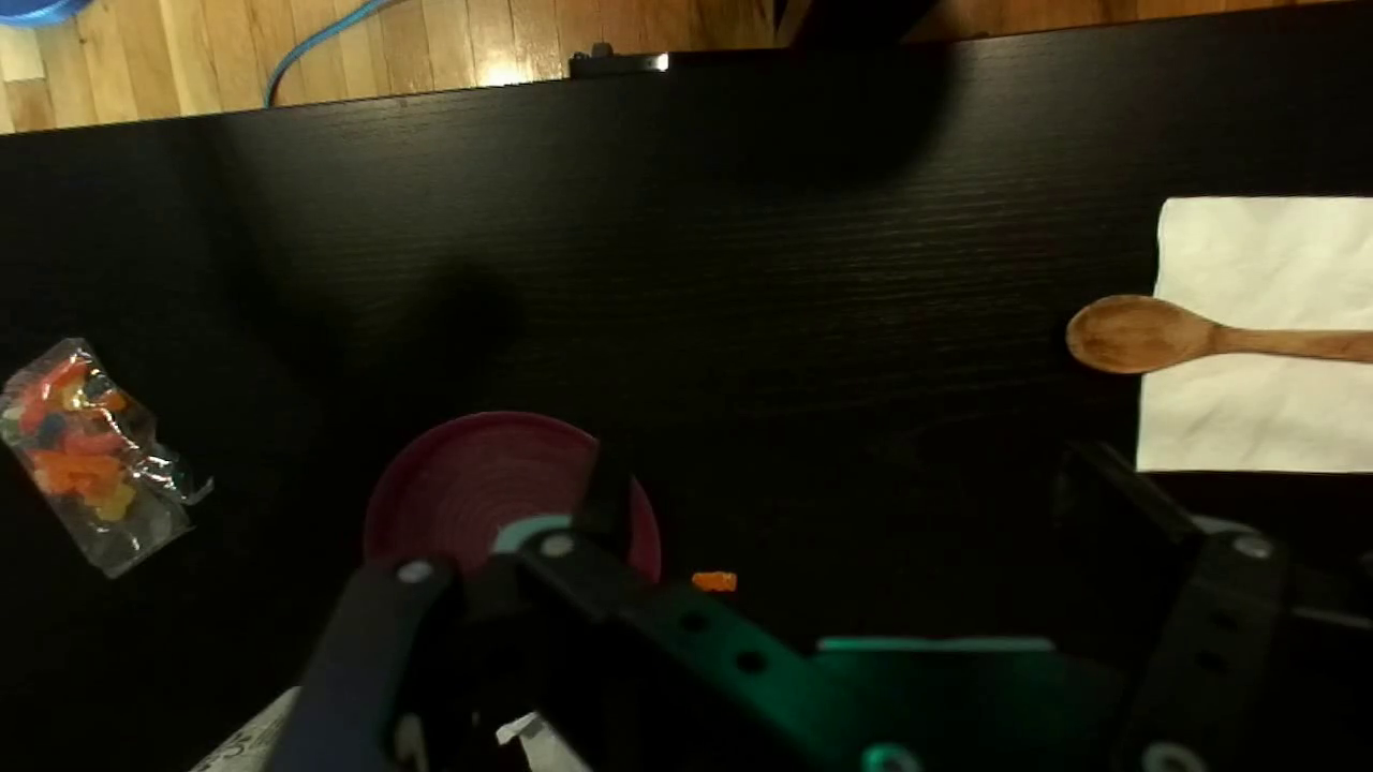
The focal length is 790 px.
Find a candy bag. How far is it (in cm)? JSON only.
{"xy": [85, 451], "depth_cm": 50.5}
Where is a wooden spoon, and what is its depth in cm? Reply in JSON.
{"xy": [1143, 335], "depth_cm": 46.5}
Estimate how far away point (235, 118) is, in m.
0.47
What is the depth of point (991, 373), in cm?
48.2
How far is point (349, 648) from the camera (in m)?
0.09
